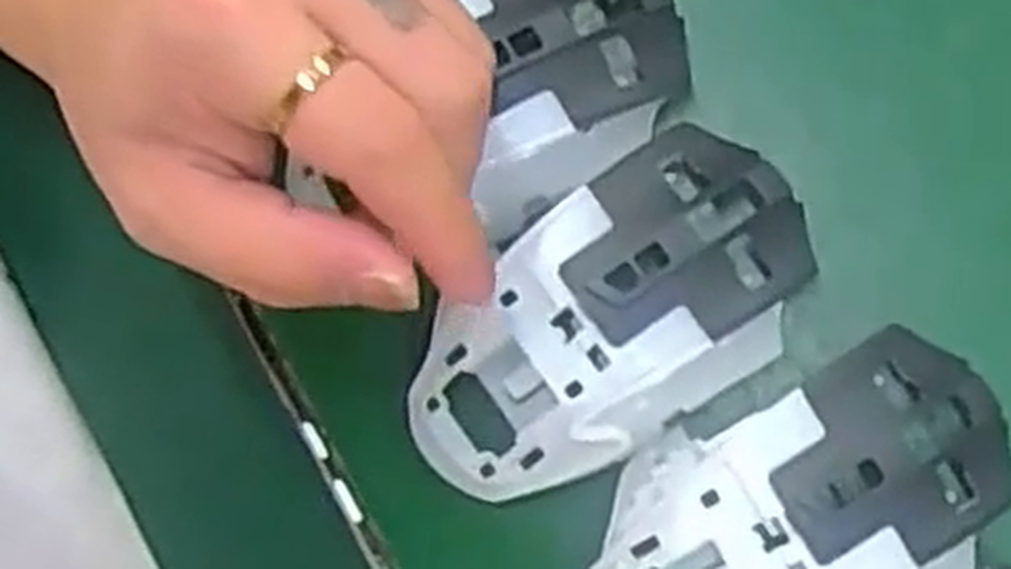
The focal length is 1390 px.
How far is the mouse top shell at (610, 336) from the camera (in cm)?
36.8
